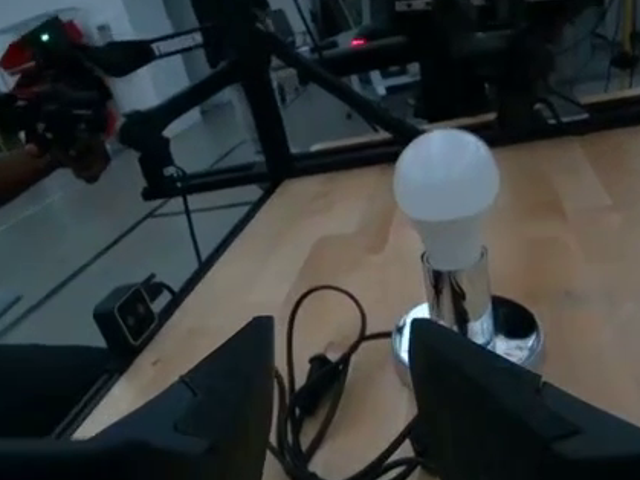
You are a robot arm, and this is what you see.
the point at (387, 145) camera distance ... 2.5 ft
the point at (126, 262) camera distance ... 8.5 ft
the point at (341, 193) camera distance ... 2.2 ft
